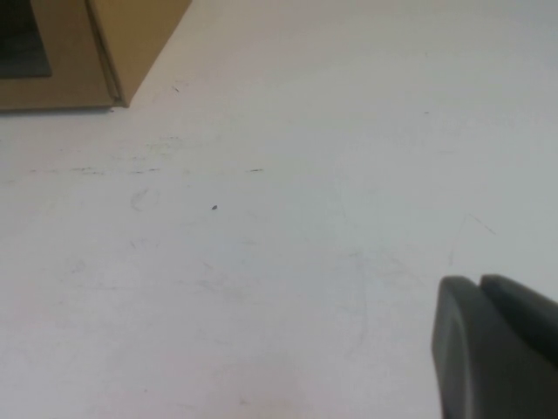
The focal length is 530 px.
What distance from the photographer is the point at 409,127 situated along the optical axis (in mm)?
256

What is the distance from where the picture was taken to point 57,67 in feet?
0.880

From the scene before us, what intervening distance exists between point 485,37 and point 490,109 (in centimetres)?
8.6

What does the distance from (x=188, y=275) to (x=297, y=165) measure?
7.7 centimetres

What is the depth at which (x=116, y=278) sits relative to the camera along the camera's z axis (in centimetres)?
19.7

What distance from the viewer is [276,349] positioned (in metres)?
0.166

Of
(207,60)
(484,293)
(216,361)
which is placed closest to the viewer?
(484,293)

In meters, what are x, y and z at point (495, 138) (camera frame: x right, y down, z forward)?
(0.103, -0.036, 0.245)

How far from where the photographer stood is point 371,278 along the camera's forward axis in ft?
0.621

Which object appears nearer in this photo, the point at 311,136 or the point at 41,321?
the point at 41,321

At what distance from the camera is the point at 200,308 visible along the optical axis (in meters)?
0.180

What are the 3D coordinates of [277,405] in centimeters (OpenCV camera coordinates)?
(0.2, 5.4, 15.2)

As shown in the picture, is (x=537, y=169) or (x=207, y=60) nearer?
(x=537, y=169)

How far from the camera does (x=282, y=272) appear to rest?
0.193 m

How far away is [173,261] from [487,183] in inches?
5.23

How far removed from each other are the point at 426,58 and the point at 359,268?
0.170m

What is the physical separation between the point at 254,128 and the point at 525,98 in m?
0.138

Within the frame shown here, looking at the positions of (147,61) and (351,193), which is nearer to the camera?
(351,193)

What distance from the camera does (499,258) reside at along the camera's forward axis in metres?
0.189

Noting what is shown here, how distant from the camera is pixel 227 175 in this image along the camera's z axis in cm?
23.7

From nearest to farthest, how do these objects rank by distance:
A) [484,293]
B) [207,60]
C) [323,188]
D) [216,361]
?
[484,293], [216,361], [323,188], [207,60]

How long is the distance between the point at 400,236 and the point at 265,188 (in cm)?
6.1

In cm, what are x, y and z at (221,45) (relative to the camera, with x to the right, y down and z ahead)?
(-3.2, -10.8, 33.7)
